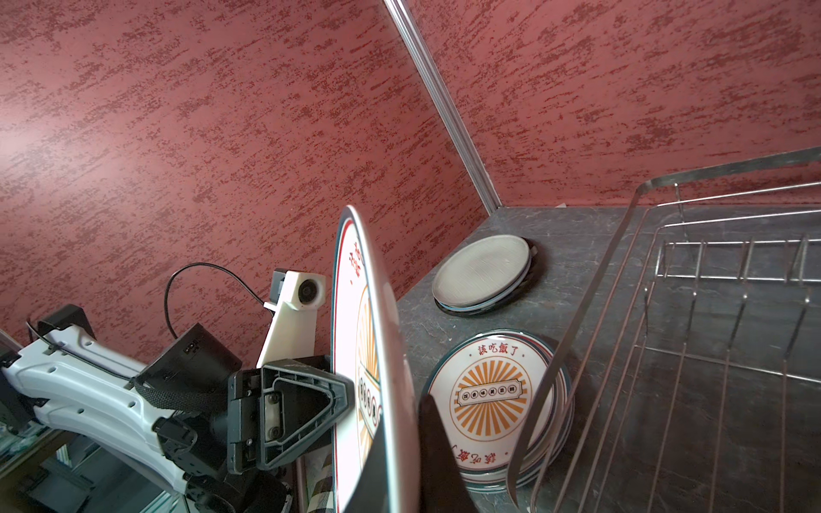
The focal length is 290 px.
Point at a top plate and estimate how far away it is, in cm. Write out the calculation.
Location: (485, 266)
Edges: (433, 295), (528, 247)
Size in the image = sqrt((528 - 433)**2 + (295 - 247)**2) = 106 px
Real size ~ 20.6 cm
Depth = focal length * real size / size in the image = 290 * 20.6 / 106 = 56.4 cm
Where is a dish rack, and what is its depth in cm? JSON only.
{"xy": [688, 349], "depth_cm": 30.6}
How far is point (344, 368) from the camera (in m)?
0.199
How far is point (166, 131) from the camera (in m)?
0.576
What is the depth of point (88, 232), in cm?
54.8
